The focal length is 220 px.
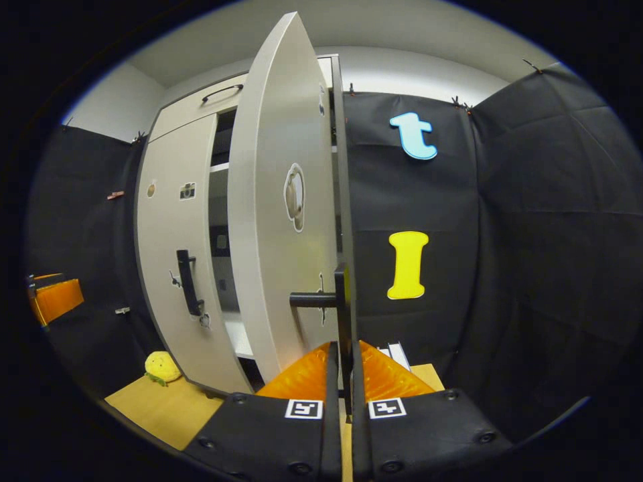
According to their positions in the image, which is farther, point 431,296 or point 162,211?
point 431,296

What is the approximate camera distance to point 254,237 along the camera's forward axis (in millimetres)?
106

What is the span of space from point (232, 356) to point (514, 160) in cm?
113.6

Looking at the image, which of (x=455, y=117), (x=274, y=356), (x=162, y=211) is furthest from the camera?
(x=455, y=117)

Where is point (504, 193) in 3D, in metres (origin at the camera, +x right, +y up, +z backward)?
(0.729, 0.227, -0.615)

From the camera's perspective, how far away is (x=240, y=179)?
4.16 inches

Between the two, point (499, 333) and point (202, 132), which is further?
point (499, 333)

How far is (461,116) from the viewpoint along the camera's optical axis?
0.751 m

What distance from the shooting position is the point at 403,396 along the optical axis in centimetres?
6.4

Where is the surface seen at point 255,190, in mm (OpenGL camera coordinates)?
(-35, 30, -106)

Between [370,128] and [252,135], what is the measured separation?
875mm

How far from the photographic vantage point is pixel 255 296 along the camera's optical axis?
106 millimetres

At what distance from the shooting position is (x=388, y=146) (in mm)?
795

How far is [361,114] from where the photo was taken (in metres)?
0.792

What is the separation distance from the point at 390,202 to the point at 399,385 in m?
0.823

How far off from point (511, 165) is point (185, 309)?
1.155 m

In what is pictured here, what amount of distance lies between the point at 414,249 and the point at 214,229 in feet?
2.605

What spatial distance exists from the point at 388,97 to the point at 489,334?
1344mm

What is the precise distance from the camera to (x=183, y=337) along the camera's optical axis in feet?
1.238

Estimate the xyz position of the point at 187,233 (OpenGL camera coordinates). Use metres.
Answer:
(-0.265, 0.019, -0.366)

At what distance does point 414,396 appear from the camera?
0.191ft

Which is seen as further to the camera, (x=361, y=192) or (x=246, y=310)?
(x=361, y=192)

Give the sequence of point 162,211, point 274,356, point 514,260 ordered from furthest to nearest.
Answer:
1. point 514,260
2. point 162,211
3. point 274,356
